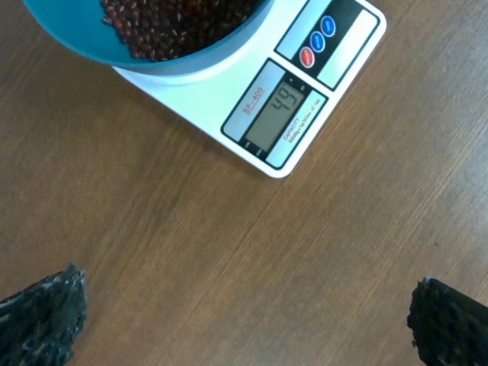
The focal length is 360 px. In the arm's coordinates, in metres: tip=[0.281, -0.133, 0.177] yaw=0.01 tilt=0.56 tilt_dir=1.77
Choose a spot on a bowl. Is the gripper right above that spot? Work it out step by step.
Bowl: pixel (69, 16)
Spot straight below the gripper: (280, 234)
Gap right in the picture ≈ -0.134 m
Gap up in the picture ≈ 0.143 m
Picture right, in the arm's axes = (cos(yaw), sin(yaw)) = (cos(0.01), sin(0.01)) = (1.000, 0.010)
Picture up, in the arm's axes = (-sin(yaw), cos(yaw)) = (-0.010, 1.000)
Move = gap right · picture right + gap up · picture up = -0.134 · (1.000, 0.010) + 0.143 · (-0.010, 1.000) = (-0.135, 0.142) m
Goal = tip + move = (0.281, -0.133) + (-0.135, 0.142) = (0.146, 0.009) m
Length of the move = √((-0.135)² + 0.142²) = 0.196 m
Lined up (within 0.02 m)? 0.196 ≥ 0.02, so no
